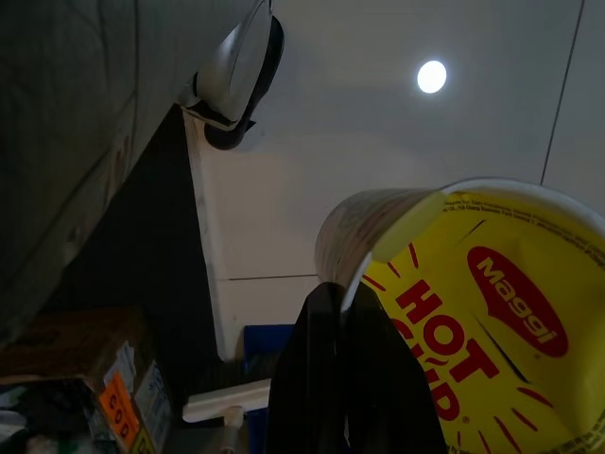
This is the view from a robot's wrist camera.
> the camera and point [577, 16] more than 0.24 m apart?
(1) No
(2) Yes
2
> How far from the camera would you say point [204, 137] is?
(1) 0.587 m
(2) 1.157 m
1
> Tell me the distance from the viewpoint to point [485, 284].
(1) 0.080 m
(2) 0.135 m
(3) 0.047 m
2
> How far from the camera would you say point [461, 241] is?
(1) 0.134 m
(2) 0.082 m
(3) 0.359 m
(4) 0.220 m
1
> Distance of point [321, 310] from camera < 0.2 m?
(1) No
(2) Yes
2
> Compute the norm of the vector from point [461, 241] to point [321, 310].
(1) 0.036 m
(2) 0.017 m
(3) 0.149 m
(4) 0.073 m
4
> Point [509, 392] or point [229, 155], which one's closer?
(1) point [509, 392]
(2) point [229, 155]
1
